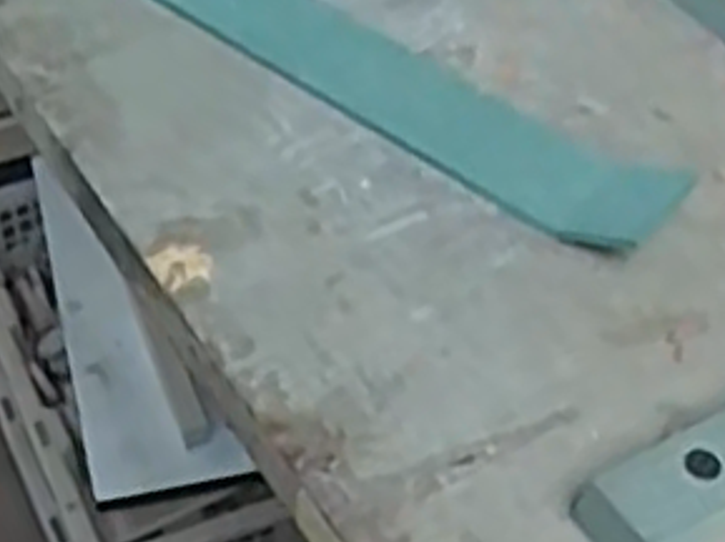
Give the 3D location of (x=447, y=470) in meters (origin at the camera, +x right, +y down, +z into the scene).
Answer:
(0.019, 0.045, 0.337)

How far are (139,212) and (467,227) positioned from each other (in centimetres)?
8.7

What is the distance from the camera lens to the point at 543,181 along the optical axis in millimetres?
402

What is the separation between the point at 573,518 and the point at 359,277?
0.274 ft

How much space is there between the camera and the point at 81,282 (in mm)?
989

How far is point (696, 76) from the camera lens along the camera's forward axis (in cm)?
44.7

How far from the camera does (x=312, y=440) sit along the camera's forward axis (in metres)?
0.34

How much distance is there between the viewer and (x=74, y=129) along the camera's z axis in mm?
397

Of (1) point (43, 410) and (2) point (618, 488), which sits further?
(1) point (43, 410)

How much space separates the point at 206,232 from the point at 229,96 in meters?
0.05

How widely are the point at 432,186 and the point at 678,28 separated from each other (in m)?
0.12

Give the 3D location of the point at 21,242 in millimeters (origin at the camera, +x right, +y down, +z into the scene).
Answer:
(-263, -22, 1122)

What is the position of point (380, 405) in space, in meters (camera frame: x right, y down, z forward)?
(0.004, 0.031, 0.347)

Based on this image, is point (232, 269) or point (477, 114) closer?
point (232, 269)

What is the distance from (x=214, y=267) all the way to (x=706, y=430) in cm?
12.5

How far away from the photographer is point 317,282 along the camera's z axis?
0.37m

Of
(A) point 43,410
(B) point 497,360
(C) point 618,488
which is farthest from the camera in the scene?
(A) point 43,410

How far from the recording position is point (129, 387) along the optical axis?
95.1 centimetres

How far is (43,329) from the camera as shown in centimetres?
103.7

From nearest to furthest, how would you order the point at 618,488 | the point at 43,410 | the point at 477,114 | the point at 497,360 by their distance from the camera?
the point at 618,488 < the point at 497,360 < the point at 477,114 < the point at 43,410

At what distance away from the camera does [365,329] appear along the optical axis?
36.2 centimetres

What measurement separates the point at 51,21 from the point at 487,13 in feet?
0.45

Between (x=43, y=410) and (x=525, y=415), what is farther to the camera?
(x=43, y=410)
